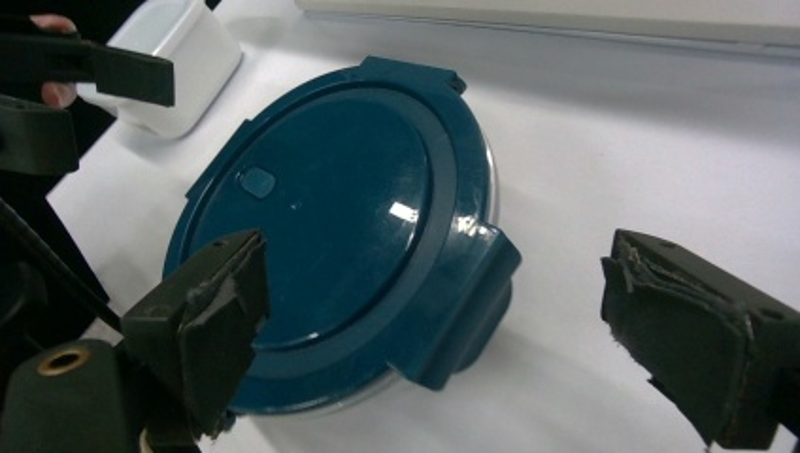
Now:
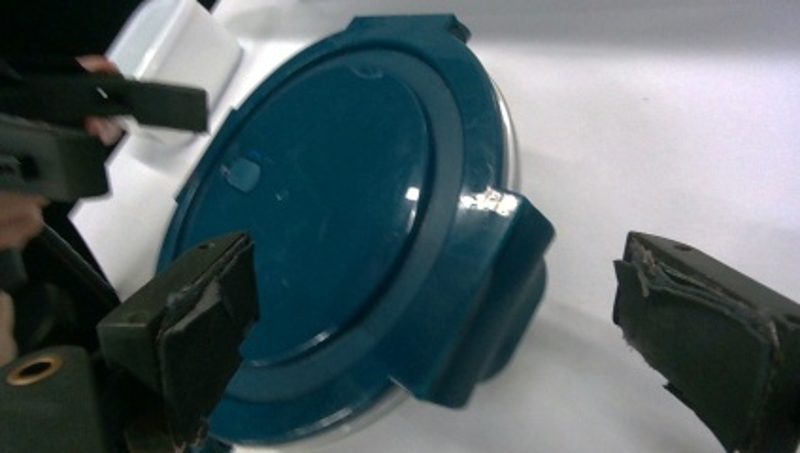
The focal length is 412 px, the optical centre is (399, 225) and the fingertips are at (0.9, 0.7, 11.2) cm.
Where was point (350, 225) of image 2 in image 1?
[356, 238]
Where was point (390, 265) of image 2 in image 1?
[390, 274]
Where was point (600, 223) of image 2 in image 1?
[558, 253]
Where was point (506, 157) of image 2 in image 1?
[489, 197]
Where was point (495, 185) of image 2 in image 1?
[479, 219]
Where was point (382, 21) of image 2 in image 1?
[392, 65]
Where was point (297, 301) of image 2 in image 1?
[305, 298]
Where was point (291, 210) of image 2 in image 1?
[304, 219]
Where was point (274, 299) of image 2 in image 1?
[285, 295]
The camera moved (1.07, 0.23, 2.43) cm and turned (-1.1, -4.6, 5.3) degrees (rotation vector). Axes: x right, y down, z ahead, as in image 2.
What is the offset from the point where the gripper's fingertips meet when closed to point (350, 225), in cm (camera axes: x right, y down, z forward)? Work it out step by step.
Same point in image 1: (356, 238)
Lens distortion: small
Corrected for the turn = (356, 238) rotated by (1.1, 4.6, -5.3) degrees = (390, 232)
Parallax in x = 390 − 350 = 40 px
Pixels from centre = 390 − 399 = -9 px
Depth = (focal length × move right − pixels from centre × move ahead) / parallax = (412 × 1.07 − (-9) × 2.43) / 40 = (440.84 − (-21.87)) / 40 = 462.71 / 40 = 11.6 cm
Right of the camera = (x − centre x) × depth / focal length = (350 − 399) × 11.6 / 412 = -1.4 cm
Down from the camera = (y − centre y) × depth / focal length = (225 − 225) × 11.6 / 412 = 0.0 cm
Offset = (right, down, depth) − fingertips = (-1.4, 0.0, 11.6) − (0.9, 0.7, 11.2) = (-2.3, -0.7, 0.4) cm
Between the fingers? maybe
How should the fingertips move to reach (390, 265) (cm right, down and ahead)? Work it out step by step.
Same point in image 1: (390, 274)
Lens distortion: small
Corrected for the turn = (390, 274) rotated by (1.1, 4.6, -5.3) degrees = (427, 265)
Parallax in x = 427 − 390 = 37 px
Pixels from centre = 427 − 399 = 28 px
Depth = (focal length × move right − pixels from centre × move ahead) / parallax = (412 × 1.07 − 28 × 2.43) / 37 = (440.84 − 68.04) / 37 = 372.8 / 37 = 10.1 cm
Right of the camera = (x − centre x) × depth / focal length = (390 − 399) × 10.1 / 412 = -0.2 cm
Down from the camera = (y − centre y) × depth / focal length = (265 − 225) × 10.1 / 412 = 1.0 cm
Offset = (right, down, depth) − fingertips = (-0.2, 1.0, 10.1) − (0.9, 0.7, 11.2) = (-1.1, 0.3, -1.1) cm
Between the fingers? yes
